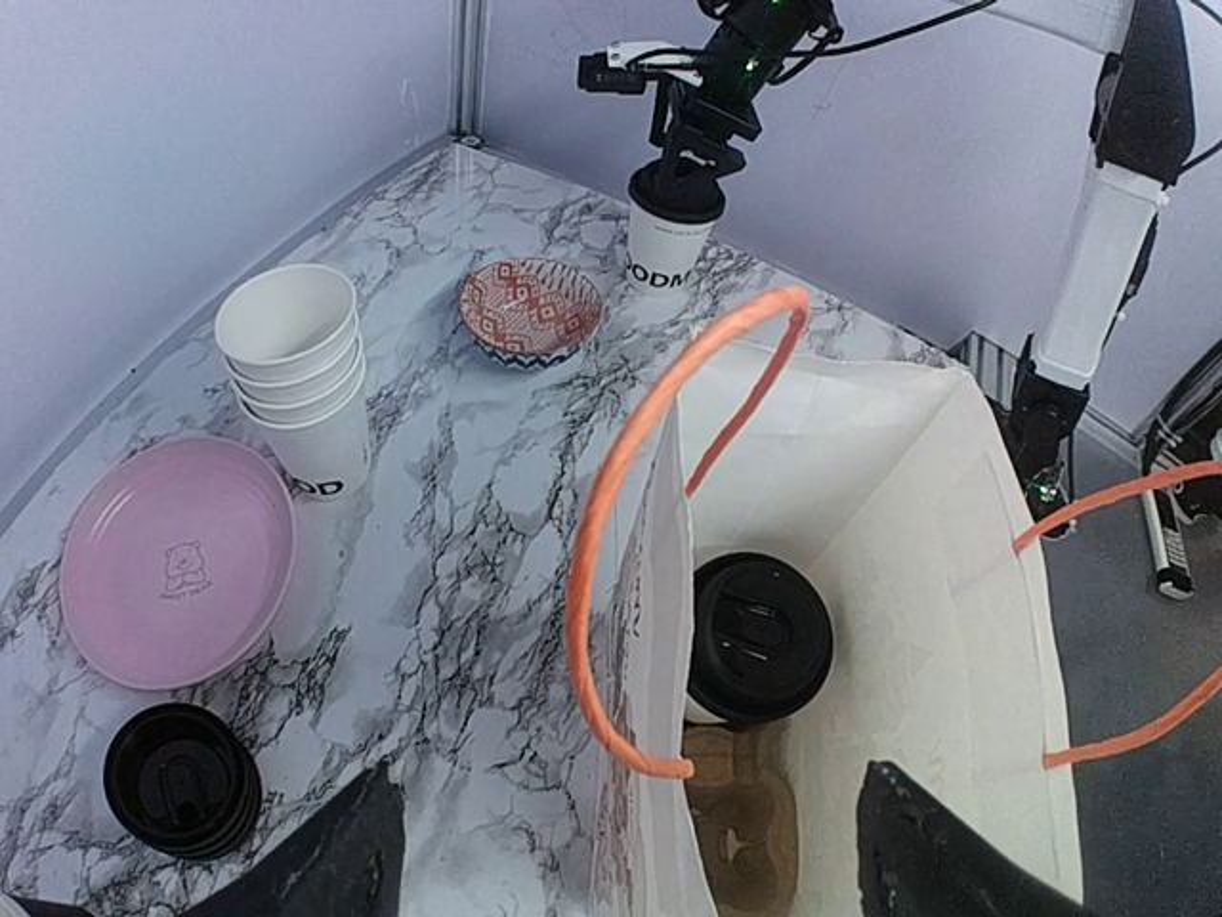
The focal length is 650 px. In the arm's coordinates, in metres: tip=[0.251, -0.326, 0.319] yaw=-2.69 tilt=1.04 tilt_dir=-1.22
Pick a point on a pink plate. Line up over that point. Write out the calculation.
Pink plate: at (176, 568)
Spot straight below the gripper: (540, 846)
Error right in the image ≈ -0.278 m
Error up in the image ≈ 0.155 m
Image right, in the arm's axes = (cos(yaw), sin(yaw)) = (cos(-2.69), sin(-2.69)) = (-0.900, -0.436)
Image up, in the arm's axes = (-sin(yaw), cos(yaw)) = (0.436, -0.900)
Move = error right × image right + error up × image up = -0.278 × (-0.900, -0.436) + 0.155 × (0.436, -0.900) = (0.318, -0.018) m
New position = tip + move = (0.251, -0.326) + (0.318, -0.018) = (0.569, -0.344) m
Distance to move = √(0.318² + (-0.018)²) = 0.319 m
Lined up already (within 0.02 m)? 0.319 ≥ 0.02, so no
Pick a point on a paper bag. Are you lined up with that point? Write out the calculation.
Paper bag: at (867, 476)
Spot straight below the gripper: (540, 846)
Error right in the image ≈ 0.131 m
Error up in the image ≈ 0.149 m
Image right, in the arm's axes = (cos(yaw), sin(yaw)) = (cos(-2.69), sin(-2.69)) = (-0.900, -0.436)
Image up, in the arm's axes = (-sin(yaw), cos(yaw)) = (0.436, -0.900)
Move = error right × image right + error up × image up = 0.131 × (-0.900, -0.436) + 0.149 × (0.436, -0.900) = (-0.053, -0.191) m
New position = tip + move = (0.251, -0.326) + (-0.053, -0.191) = (0.198, -0.517) m
Distance to move = √((-0.053)² + (-0.191)²) = 0.198 m
Lined up (within 0.02 m)? 0.198 ≥ 0.02, so no
